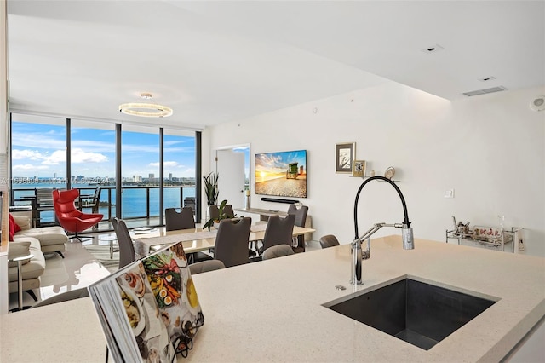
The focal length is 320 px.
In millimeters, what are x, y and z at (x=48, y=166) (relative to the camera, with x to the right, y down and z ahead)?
(-5002, -333, 7203)

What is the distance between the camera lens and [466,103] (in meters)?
3.99

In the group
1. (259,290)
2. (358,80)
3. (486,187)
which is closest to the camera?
(259,290)

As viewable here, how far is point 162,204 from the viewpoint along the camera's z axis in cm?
852

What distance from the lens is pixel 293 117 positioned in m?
6.46

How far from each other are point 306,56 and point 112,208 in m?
6.36

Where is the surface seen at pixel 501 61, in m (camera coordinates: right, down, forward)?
(1.93, -1.01, 2.71)

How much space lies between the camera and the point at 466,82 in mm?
3236

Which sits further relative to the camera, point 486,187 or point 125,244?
point 486,187

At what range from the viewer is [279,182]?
6730mm

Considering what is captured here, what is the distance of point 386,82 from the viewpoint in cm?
477

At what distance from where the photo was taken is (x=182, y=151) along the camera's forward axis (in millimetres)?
8969

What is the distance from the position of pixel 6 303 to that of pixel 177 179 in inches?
257

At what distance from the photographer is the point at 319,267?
1.73 m

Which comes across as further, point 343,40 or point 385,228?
point 385,228

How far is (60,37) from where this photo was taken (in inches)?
131

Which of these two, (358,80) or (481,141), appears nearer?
(481,141)

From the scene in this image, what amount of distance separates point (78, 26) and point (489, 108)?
451 centimetres

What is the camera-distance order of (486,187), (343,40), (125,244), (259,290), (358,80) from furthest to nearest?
(358,80) → (486,187) → (125,244) → (343,40) → (259,290)

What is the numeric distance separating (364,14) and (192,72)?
2.98m

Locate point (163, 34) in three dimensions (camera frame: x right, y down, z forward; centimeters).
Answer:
(-109, -148, 324)

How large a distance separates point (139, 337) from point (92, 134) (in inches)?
325

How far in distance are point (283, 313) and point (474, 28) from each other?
221cm
